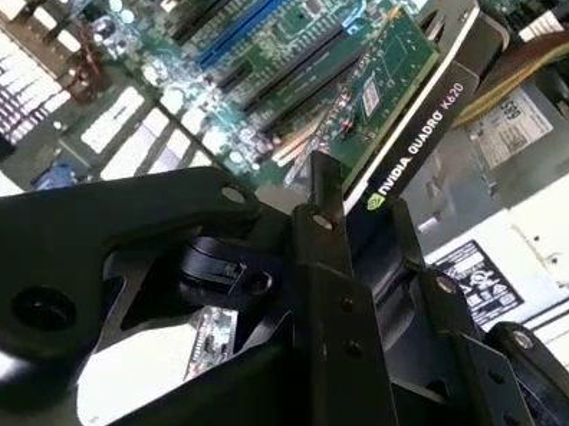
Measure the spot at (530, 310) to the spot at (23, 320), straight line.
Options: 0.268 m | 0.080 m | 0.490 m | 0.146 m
0.268 m
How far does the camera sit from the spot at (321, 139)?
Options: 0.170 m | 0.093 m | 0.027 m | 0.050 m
0.170 m
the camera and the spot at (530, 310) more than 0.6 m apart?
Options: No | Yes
No
